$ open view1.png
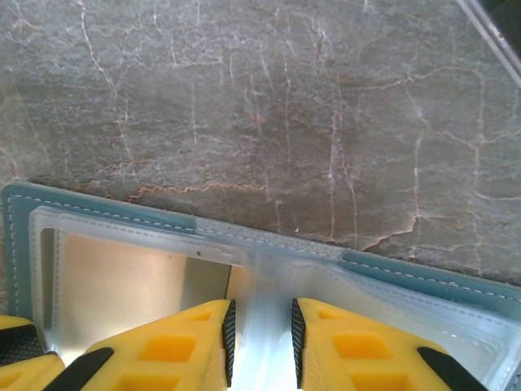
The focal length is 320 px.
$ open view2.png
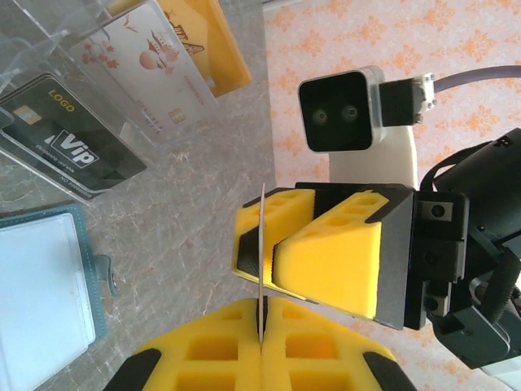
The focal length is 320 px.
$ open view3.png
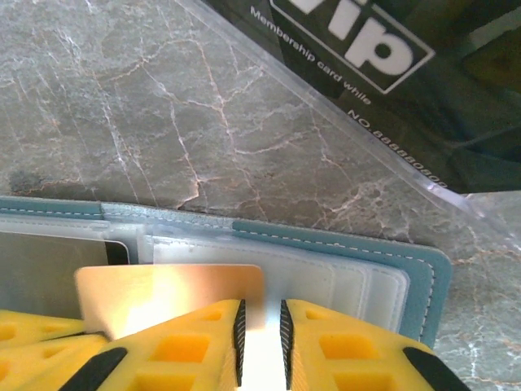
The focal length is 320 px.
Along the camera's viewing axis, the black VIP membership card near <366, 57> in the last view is 5.0cm out.
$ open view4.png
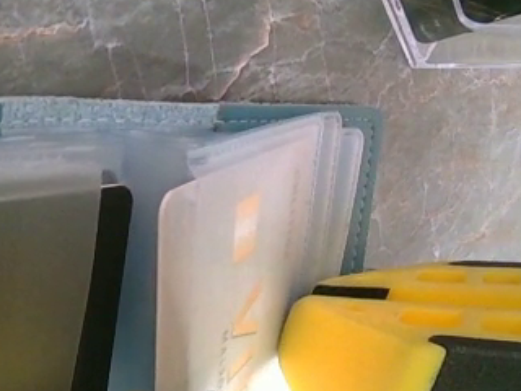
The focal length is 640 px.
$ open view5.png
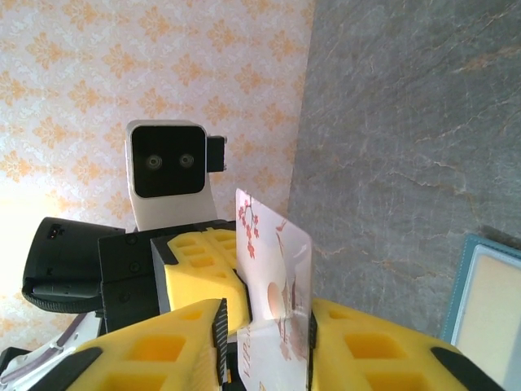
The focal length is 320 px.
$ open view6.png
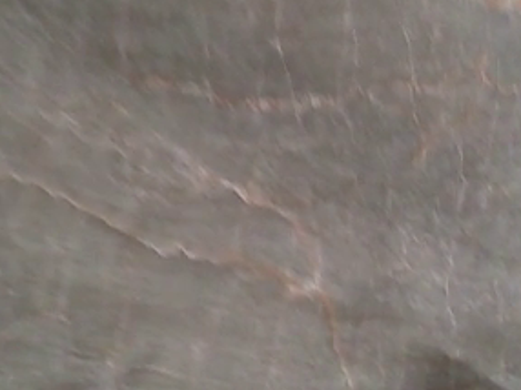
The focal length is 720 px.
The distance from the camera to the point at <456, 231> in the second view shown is 15.0cm.
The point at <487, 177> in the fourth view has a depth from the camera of 23.0cm.
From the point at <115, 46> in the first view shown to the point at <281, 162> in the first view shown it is 5.3cm.
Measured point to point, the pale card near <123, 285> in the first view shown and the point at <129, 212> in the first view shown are 2.3cm apart.
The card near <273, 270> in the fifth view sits 9.4cm from the camera.
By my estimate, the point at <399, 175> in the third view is 7.8cm from the camera.
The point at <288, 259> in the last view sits 20.4cm from the camera.
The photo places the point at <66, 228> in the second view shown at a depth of 21.7cm.
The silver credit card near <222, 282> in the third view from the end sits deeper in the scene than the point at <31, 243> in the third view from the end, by 2.1cm.
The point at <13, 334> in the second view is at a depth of 18.0cm.
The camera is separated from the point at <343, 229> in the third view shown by 8.6cm.
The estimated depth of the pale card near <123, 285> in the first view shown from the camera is 9.7cm.
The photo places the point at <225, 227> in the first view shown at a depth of 9.1cm.
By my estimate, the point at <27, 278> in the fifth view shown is 21.5cm from the camera.
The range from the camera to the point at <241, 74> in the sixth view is 20.0cm.
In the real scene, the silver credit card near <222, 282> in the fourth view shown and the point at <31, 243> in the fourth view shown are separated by 3.2cm, point to point.
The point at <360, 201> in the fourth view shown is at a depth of 15.7cm.
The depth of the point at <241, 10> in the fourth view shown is 11.4cm.
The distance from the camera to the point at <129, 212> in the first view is 9.3cm.
